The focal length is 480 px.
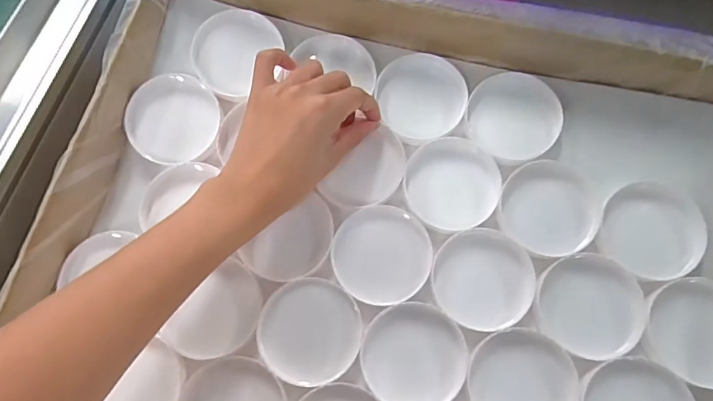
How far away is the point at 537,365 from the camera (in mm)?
358

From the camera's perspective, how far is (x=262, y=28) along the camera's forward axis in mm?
414

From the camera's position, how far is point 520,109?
0.414 metres

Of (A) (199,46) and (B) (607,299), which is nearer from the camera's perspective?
(B) (607,299)

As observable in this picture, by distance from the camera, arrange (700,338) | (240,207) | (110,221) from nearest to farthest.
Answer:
(240,207)
(700,338)
(110,221)

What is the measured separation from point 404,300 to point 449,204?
89 mm

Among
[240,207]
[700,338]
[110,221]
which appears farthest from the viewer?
[110,221]

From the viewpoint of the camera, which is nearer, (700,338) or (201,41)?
(700,338)

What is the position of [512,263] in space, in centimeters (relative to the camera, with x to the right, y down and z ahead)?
(12.2, 4.9, 37.9)

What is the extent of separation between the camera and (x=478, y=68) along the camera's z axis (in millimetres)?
429

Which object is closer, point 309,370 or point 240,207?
point 240,207

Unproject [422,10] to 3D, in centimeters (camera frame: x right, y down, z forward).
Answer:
(5.3, -15.3, 39.0)

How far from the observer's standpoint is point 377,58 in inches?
17.79

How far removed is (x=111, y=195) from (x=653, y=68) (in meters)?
0.455

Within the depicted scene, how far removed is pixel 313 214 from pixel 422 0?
0.632 ft

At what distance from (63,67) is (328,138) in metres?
0.290

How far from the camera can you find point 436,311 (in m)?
0.366

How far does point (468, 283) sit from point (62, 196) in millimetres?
317

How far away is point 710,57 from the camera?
0.371 metres

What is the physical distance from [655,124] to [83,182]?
1.544 feet

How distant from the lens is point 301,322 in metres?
0.372

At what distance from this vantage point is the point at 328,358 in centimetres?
36.8

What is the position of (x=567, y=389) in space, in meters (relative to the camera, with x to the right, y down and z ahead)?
(0.152, 0.136, 0.350)
